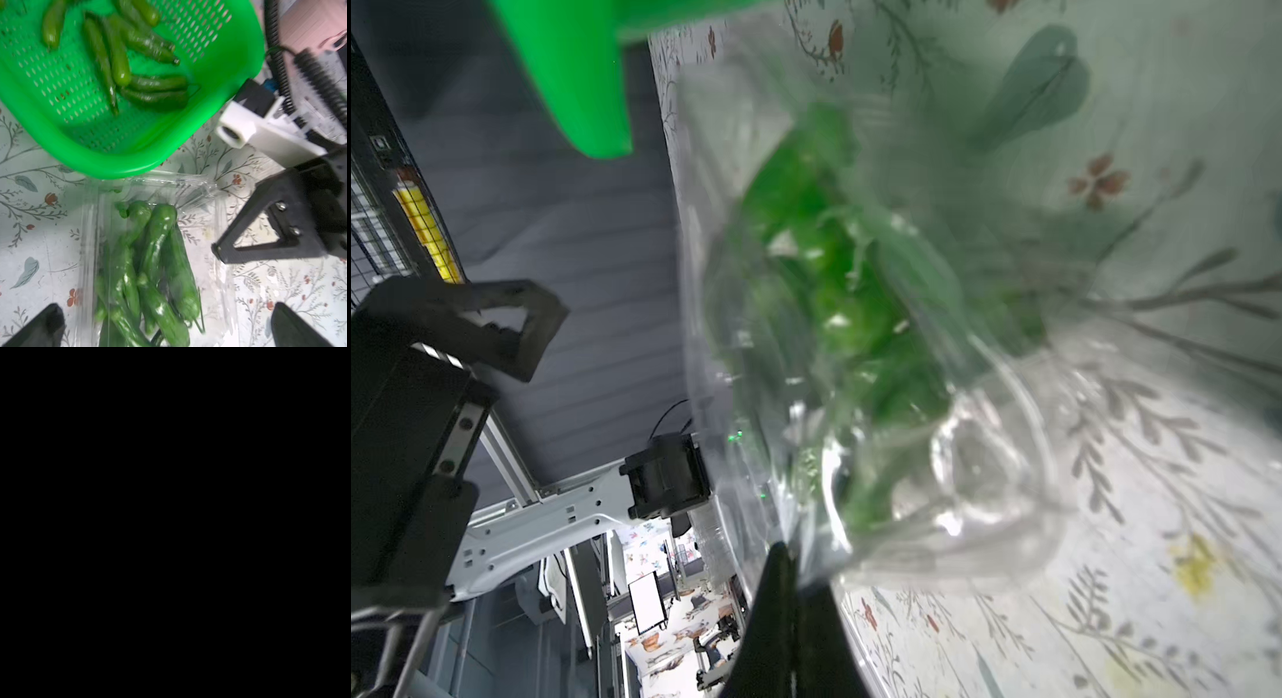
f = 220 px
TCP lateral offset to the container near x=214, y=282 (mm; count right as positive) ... 61
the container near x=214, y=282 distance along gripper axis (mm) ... 128
